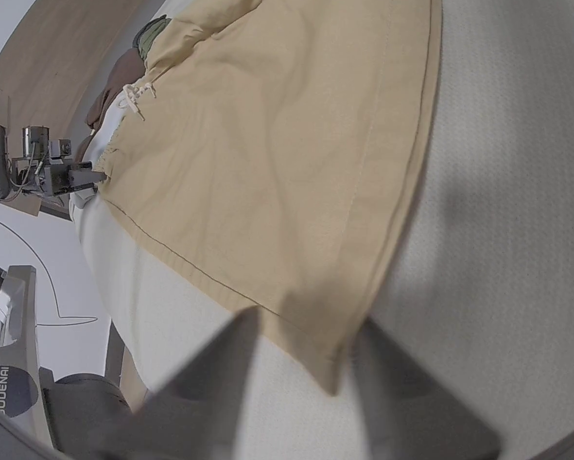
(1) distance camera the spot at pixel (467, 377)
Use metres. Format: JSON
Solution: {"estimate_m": 0.070}
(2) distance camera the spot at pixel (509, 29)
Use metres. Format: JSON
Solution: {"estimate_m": 0.063}
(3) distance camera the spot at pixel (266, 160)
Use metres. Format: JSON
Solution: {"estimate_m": 0.121}
